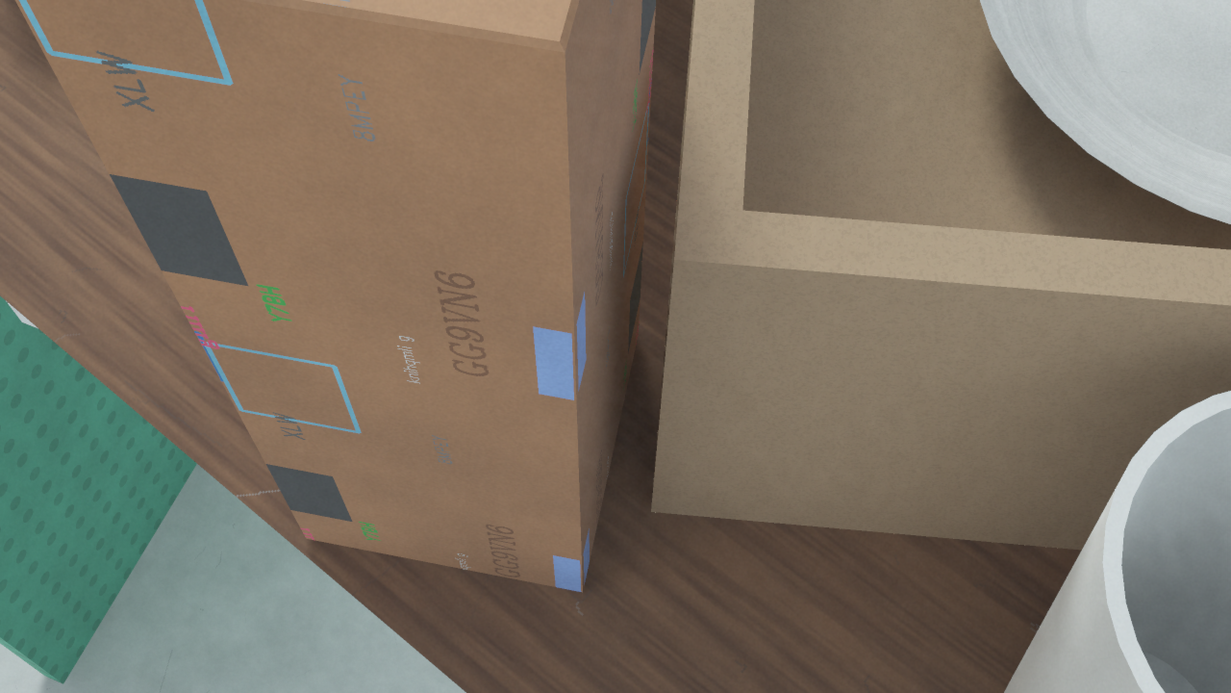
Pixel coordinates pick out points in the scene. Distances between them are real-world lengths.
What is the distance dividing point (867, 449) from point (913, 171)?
120 millimetres

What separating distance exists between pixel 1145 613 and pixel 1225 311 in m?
0.100

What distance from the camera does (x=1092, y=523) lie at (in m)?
0.325

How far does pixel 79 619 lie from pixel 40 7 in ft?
3.799

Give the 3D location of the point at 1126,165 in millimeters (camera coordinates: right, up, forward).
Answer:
(135, 48, 362)

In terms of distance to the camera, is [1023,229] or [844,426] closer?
[844,426]

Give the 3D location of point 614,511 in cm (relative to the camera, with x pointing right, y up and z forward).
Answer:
(0.0, -4.1, 34.4)

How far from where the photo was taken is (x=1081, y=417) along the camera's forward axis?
0.909ft

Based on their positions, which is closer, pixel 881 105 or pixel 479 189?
pixel 479 189

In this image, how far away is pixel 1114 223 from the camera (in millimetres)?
383

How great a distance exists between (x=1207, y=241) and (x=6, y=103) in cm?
34.7

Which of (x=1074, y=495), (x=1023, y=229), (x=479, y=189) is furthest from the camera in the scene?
(x=1023, y=229)

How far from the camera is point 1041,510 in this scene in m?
0.321

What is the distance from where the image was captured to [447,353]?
0.233 metres

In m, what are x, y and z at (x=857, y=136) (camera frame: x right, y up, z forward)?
(0.070, 0.061, 0.396)

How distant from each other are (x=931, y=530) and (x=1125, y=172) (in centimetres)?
10.9

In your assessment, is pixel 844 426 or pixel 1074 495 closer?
pixel 844 426

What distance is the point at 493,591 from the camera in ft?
1.095

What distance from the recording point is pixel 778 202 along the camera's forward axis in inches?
15.16

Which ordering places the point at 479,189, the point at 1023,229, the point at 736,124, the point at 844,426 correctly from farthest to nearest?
the point at 1023,229 > the point at 844,426 > the point at 736,124 > the point at 479,189

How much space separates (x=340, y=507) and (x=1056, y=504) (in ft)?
0.542

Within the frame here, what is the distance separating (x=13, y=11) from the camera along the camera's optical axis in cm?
41.9

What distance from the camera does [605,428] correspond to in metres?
0.313
